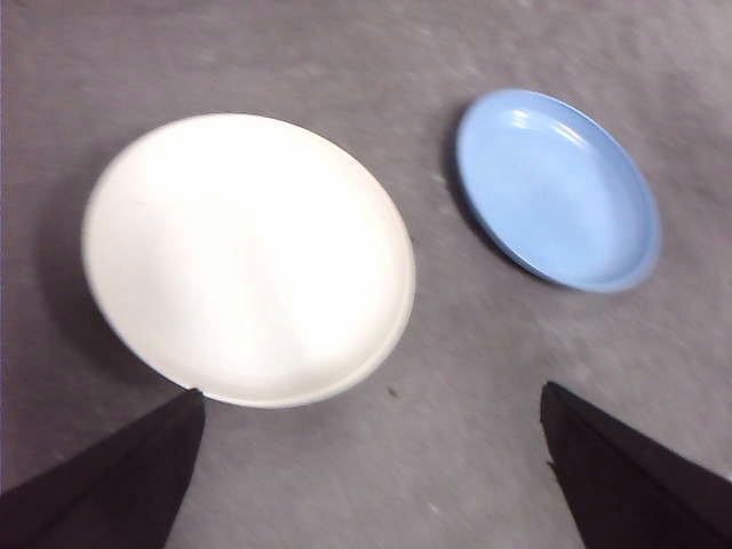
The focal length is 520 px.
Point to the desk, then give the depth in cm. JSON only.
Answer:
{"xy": [458, 459], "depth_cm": 34.4}

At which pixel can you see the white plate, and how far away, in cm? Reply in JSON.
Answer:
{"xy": [249, 259], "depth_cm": 34.8}

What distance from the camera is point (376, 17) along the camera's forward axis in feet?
1.64

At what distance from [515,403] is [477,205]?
15.6 cm

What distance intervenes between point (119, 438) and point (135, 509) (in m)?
0.01

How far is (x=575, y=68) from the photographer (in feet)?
1.93

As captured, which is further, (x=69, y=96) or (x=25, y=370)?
(x=69, y=96)

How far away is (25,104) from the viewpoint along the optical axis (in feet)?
1.12

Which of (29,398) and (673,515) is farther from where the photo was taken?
(29,398)

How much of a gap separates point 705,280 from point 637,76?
0.27 m

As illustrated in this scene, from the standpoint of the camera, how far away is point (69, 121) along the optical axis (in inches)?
13.61

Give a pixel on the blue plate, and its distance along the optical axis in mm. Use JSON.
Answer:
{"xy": [559, 189], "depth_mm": 483}

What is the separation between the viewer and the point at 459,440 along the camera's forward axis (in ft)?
1.15

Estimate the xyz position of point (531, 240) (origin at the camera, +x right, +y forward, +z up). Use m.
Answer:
(0.133, 0.440, 0.029)

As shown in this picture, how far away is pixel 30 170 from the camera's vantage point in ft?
1.06

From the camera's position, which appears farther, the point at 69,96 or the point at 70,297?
the point at 69,96

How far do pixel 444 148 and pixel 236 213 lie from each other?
0.657 feet

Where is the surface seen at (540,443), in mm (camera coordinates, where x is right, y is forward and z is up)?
(118, 370, -119)

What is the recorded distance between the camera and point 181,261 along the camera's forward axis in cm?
33.1

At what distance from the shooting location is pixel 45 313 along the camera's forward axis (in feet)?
0.96
